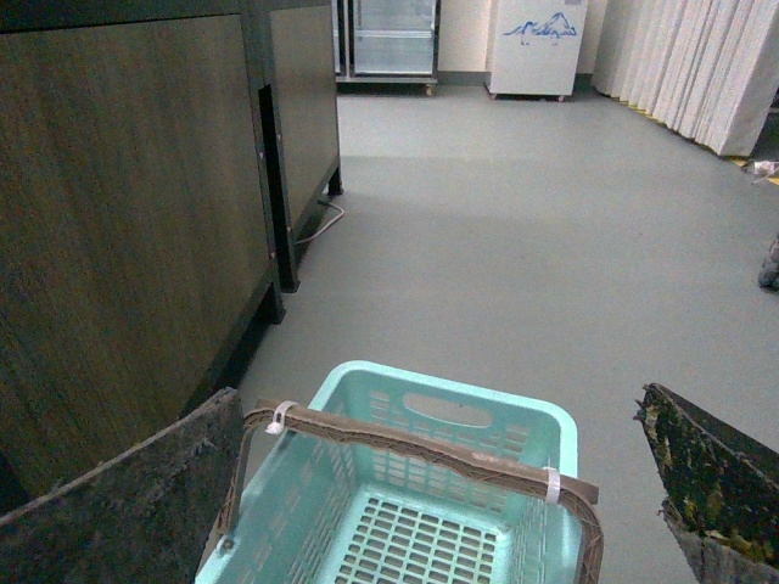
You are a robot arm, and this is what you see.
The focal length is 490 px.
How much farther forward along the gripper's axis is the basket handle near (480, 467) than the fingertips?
14.7 centimeters

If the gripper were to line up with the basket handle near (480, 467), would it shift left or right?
Right

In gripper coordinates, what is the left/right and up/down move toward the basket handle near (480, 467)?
Right 5.2 centimeters; down 19.1 centimeters

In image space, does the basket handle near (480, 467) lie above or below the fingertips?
Below

